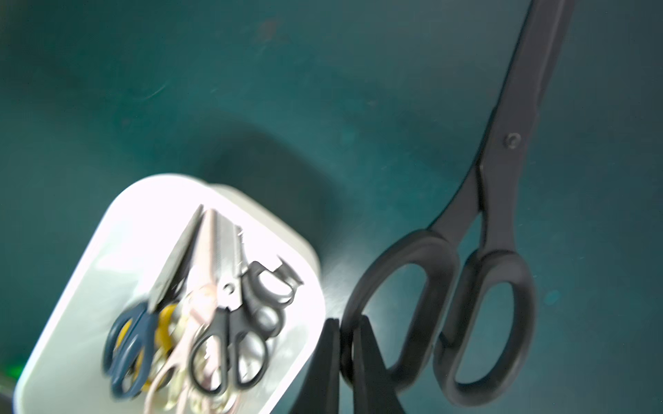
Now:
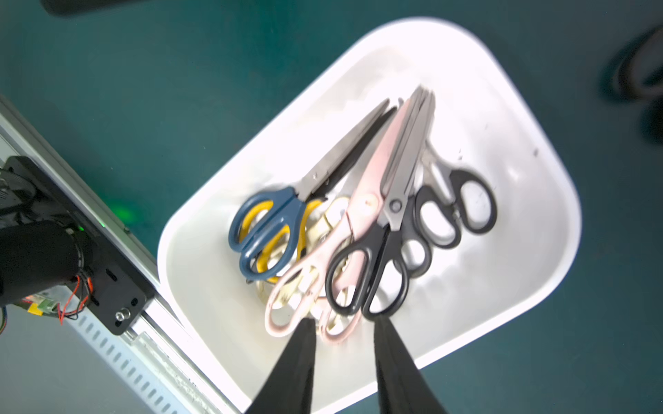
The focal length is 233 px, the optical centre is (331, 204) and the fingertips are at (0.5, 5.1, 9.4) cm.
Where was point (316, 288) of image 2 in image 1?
[186, 382]
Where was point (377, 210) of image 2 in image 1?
[216, 298]
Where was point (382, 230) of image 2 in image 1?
[224, 312]
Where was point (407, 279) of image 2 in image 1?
[267, 342]
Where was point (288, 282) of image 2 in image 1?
[161, 387]
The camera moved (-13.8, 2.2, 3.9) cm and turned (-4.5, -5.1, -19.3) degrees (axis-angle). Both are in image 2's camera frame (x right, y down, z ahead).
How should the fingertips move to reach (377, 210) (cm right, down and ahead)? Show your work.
In image 1: (216, 298)
Lens distortion: small
With the camera's turn undone = (216, 298) rotated by (4.5, 5.1, 19.3) degrees = (223, 237)
Parallax in x = 223 − 377 = -154 px
Pixels from centre = 223 − 331 = -108 px
Depth = (focal length × move right − pixels from centre × move ahead) ÷ parallax = (233 × (-13.8) − (-108) × 3.9) ÷ (-154) = (-3215.4 − (-421.2)) ÷ (-154) = -2794.2 ÷ (-154) = 18.1 cm
Right of the camera = (x − centre x) × depth ÷ focal length = (377 − 331) × 18.1 ÷ 233 = 3.6 cm
Down from the camera = (y − centre y) × depth ÷ focal length = (210 − 204) × 18.1 ÷ 233 = 0.5 cm
From the fingertips = (right, down, depth) − fingertips = (3.6, 0.5, 18.1) − (0.5, 5.1, 9.4) = (3.1, -4.6, 8.7) cm
Between the fingers? no
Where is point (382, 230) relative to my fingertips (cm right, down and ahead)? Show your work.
In image 1: (224, 312)
Lens distortion: small
With the camera's turn undone = (224, 312) rotated by (4.5, 5.1, 19.3) degrees = (226, 252)
Parallax in x = 226 − 382 = -156 px
Pixels from centre = 226 − 331 = -105 px
Depth = (focal length × move right − pixels from centre × move ahead) ÷ parallax = (233 × (-13.8) − (-105) × 3.9) ÷ (-156) = (-3215.4 − (-409.5)) ÷ (-156) = -2805.9 ÷ (-156) = 18.0 cm
Right of the camera ≈ 3.9 cm
Down from the camera ≈ 1.8 cm
From the fingertips = (right, down, depth) − fingertips = (3.9, 1.8, 18.0) − (0.5, 5.1, 9.4) = (3.4, -3.3, 8.6) cm
Between the fingers? no
